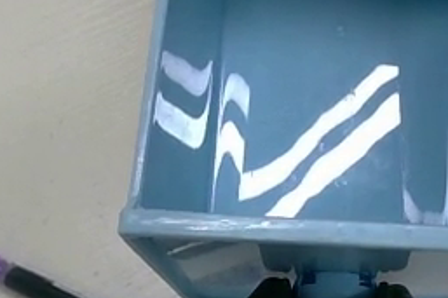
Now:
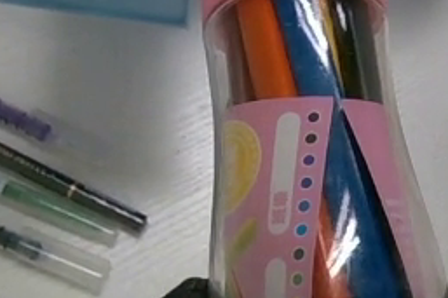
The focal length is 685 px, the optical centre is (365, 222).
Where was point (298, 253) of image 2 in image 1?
moved
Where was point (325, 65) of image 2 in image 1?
moved
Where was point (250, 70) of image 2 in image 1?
moved
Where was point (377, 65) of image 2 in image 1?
moved
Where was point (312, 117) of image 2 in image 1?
moved
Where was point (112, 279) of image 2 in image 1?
out of view
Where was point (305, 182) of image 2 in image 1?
out of view
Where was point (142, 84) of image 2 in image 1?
out of view
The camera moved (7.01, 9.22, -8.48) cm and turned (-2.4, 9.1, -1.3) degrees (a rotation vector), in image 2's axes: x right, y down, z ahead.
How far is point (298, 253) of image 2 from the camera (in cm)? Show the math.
Same point in image 1: it moved, so can't triangulate
Depth ~ 12.3 cm
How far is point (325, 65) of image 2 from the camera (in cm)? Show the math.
Same point in image 1: it moved, so can't triangulate
Depth ~ 13.4 cm
